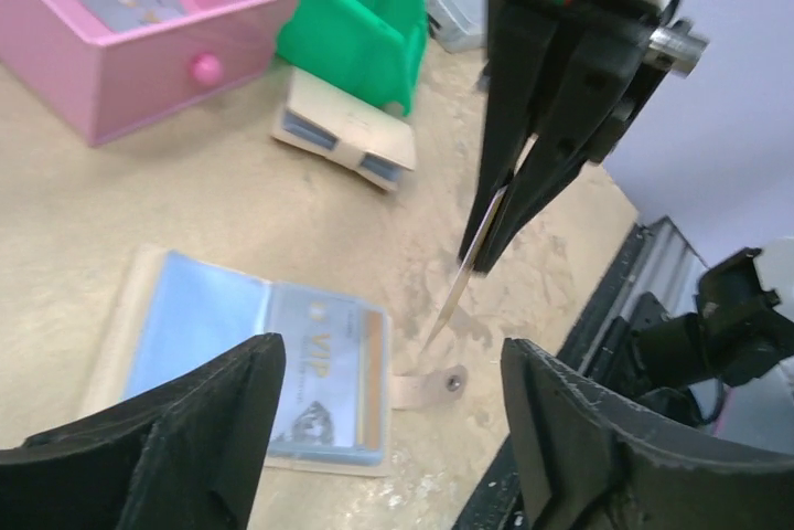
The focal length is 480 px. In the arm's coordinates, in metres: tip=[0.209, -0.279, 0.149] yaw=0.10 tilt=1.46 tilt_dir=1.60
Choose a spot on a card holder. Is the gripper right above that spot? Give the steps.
Card holder: at (217, 331)
Where the gripper would land: (257, 444)
Offset right in the picture ≈ -0.035 m
Offset up in the picture ≈ 0.049 m
Picture right, in the arm's axes = (cos(yaw), sin(yaw)) = (cos(0.10), sin(0.10)) = (0.995, 0.100)
Picture up, in the arm's axes = (-sin(yaw), cos(yaw)) = (-0.100, 0.995)
Move = offset right × picture right + offset up × picture up = -0.035 × (0.995, 0.100) + 0.049 × (-0.100, 0.995) = (-0.040, 0.045) m
Target = tip + move = (0.209, -0.279) + (-0.040, 0.045) = (0.169, -0.234) m
Length of the move = √((-0.040)² + 0.045²) = 0.060 m
Lined up (within 0.02 m)? 0.060 ≥ 0.02, so no
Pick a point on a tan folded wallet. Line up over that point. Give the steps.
Tan folded wallet: at (345, 133)
Where the gripper would land: (257, 444)
Offset right in the picture ≈ 0.013 m
Offset up in the picture ≈ 0.209 m
Picture right, in the arm's axes = (cos(yaw), sin(yaw)) = (cos(0.10), sin(0.10)) = (0.995, 0.100)
Picture up, in the arm's axes = (-sin(yaw), cos(yaw)) = (-0.100, 0.995)
Move = offset right × picture right + offset up × picture up = 0.013 × (0.995, 0.100) + 0.209 × (-0.100, 0.995) = (-0.008, 0.209) m
Target = tip + move = (0.209, -0.279) + (-0.008, 0.209) = (0.201, -0.070) m
Length of the move = √((-0.008)² + 0.209²) = 0.209 m
Lined up before the move (within 0.02 m)? 0.209 ≥ 0.02, so no
